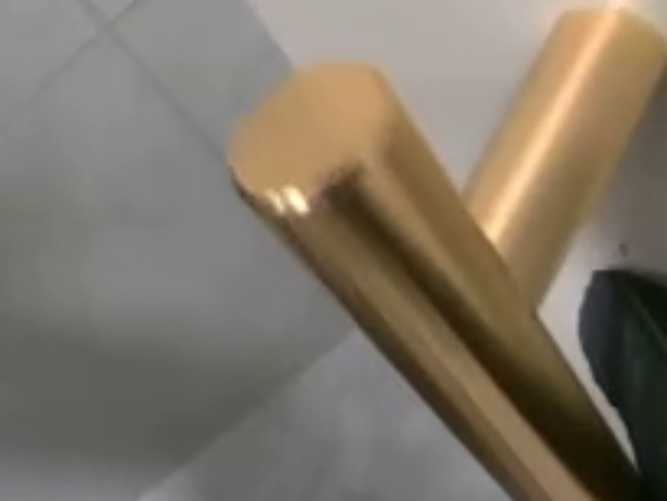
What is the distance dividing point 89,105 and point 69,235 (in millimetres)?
105

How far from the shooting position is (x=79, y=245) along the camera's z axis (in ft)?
2.479

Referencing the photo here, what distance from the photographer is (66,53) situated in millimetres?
661

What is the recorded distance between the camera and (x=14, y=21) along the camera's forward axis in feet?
2.082

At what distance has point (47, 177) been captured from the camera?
0.709 m

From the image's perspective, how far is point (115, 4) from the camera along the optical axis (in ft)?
2.146

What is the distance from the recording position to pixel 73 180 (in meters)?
0.719

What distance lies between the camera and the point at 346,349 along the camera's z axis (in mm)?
924

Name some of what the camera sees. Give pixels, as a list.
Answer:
- gold handle (440, 268)

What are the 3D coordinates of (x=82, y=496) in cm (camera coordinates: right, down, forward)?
(-22.2, 21.9, 92.4)

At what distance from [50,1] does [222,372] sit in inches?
14.51

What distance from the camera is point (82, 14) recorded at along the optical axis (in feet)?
2.133

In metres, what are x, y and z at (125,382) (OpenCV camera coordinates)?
(-0.170, 0.107, 0.859)
